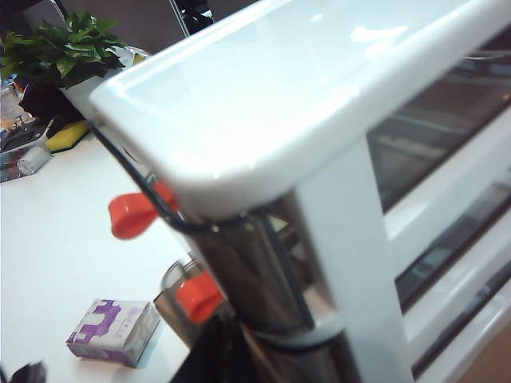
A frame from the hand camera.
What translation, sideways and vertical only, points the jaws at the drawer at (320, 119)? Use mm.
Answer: 20 millimeters to the right; 57 millimeters up.
